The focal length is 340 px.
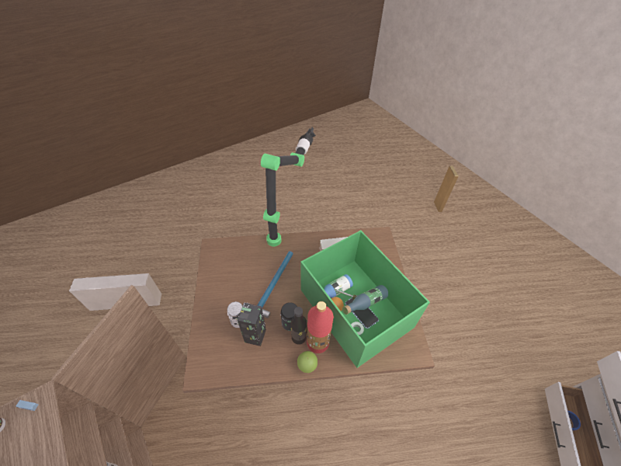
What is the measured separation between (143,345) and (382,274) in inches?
48.37

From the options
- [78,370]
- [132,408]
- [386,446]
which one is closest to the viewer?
[78,370]

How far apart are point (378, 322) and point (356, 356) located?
8.63 inches

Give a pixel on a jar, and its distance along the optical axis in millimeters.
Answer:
[234,313], 1307 millimeters

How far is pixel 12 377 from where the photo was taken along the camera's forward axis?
208.6cm

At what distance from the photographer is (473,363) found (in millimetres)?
2197

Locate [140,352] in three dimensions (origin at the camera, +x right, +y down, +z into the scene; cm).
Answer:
(-84.6, 59.6, 169.6)

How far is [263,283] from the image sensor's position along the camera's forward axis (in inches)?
59.82

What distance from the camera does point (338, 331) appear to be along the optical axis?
1294 mm

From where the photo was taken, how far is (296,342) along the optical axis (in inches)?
52.53

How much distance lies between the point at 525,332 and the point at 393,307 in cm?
147.0

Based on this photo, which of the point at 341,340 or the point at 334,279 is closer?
the point at 341,340

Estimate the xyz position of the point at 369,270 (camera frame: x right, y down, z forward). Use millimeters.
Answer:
(261, 168, 1519)

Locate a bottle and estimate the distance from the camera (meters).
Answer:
(338,285), 1.451 meters

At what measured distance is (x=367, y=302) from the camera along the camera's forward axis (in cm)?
132.9

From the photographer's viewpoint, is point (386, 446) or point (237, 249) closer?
point (237, 249)

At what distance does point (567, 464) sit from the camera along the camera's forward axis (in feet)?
5.486

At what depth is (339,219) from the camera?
2.958m

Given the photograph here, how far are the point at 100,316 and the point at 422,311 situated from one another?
2169 millimetres
